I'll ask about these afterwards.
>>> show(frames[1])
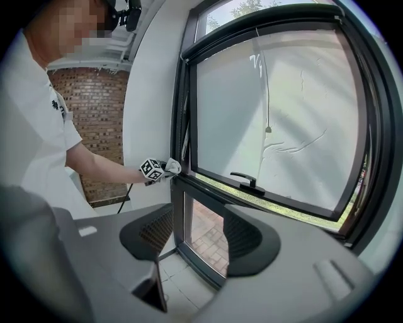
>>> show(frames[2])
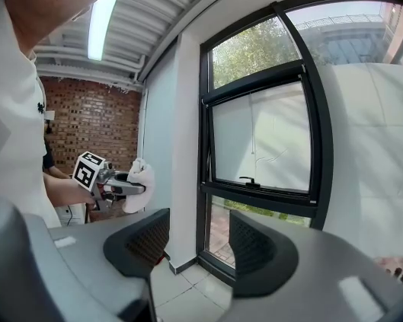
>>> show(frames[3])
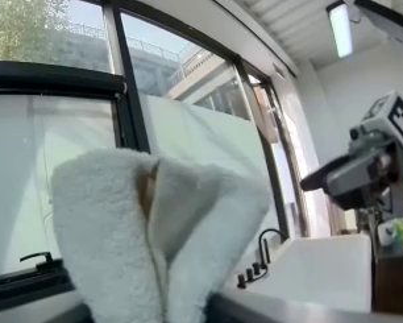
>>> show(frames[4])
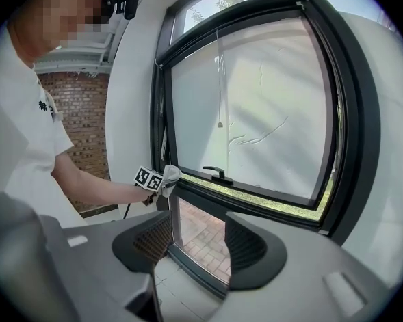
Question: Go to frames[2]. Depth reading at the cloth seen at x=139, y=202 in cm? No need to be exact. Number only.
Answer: 28

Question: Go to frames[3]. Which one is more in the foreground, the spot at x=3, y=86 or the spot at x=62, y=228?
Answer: spot at x=62, y=228

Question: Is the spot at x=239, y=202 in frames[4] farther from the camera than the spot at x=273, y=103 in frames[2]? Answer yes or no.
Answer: No

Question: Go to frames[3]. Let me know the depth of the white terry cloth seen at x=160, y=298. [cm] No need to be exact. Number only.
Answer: 7

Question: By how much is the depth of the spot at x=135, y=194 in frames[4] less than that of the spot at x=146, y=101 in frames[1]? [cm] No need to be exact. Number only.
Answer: 7

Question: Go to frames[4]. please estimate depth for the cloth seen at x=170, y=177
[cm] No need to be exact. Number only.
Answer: 48

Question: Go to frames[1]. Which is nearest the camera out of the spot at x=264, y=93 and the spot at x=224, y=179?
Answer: spot at x=264, y=93

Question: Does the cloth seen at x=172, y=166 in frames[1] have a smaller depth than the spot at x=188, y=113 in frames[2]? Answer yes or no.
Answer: Yes

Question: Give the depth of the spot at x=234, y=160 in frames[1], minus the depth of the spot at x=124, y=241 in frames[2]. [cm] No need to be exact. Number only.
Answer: 38

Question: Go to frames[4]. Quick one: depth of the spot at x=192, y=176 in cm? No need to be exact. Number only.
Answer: 57

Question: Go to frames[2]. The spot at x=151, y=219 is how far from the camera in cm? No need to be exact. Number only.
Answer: 7

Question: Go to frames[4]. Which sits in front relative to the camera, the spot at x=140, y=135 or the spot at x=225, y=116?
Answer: spot at x=225, y=116

